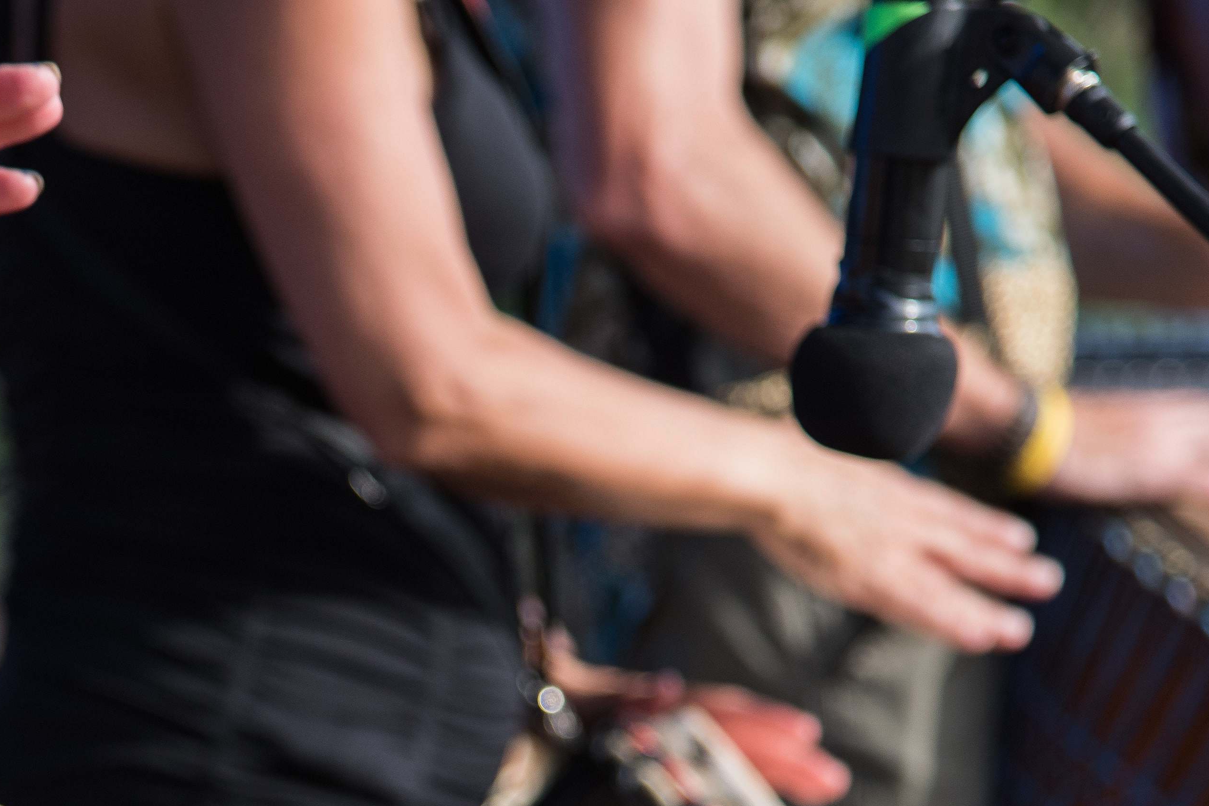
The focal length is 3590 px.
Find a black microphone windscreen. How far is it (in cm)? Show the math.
Pixel: (872, 389)
Opposite edges: (794, 383), (950, 394)
Size in the image = sqrt((950 - 794)**2 + (394 - 383)**2) = 156 px
Actual size ~ 5.8 cm
Distance = focal length * actual size / size in the image = 3590 * 5.8 / 156 = 133.5 cm
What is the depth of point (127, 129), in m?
1.58
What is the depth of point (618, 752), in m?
1.74
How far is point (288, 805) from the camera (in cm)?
158.8
